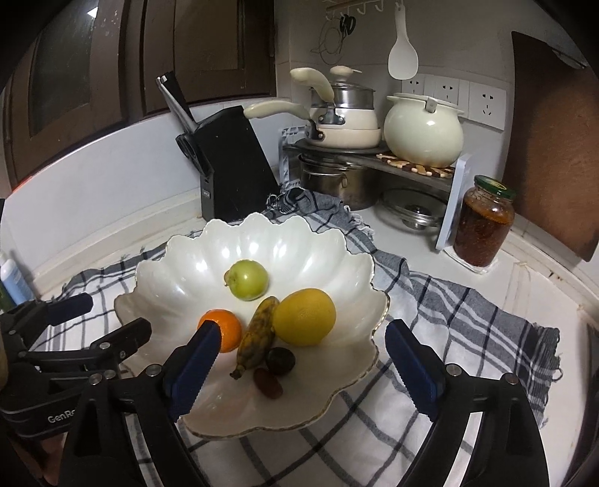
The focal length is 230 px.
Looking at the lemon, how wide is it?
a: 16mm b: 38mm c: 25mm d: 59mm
d
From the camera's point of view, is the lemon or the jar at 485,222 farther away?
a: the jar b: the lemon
a
